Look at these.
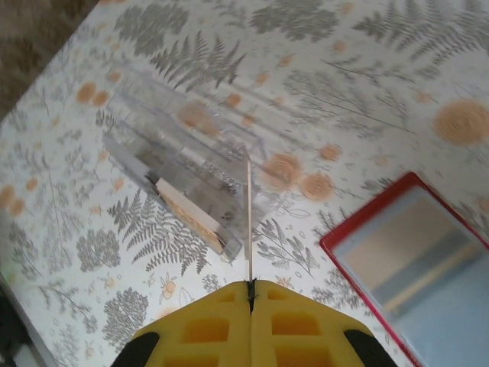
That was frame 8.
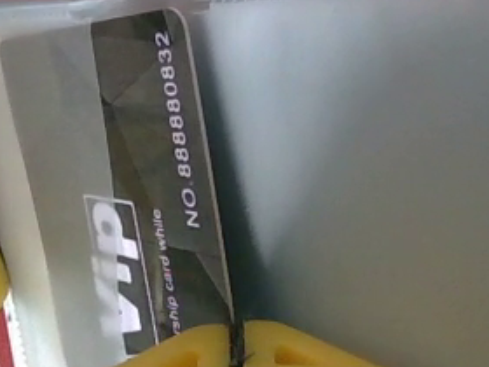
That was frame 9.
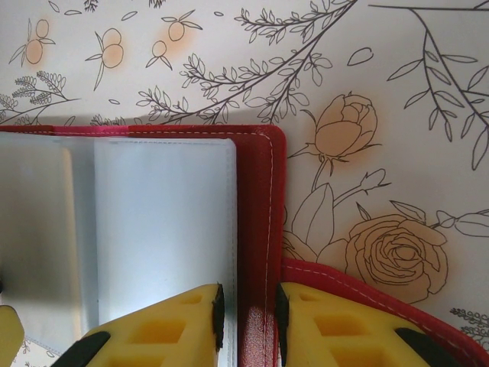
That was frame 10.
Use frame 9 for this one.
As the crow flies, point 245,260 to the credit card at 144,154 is 20 mm.
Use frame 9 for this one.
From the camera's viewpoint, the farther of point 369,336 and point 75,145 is point 75,145.
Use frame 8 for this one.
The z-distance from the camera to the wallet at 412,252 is 239 mm.
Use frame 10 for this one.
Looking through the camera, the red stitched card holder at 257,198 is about 95 mm away.
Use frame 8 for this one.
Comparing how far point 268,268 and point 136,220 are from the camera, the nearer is point 268,268.
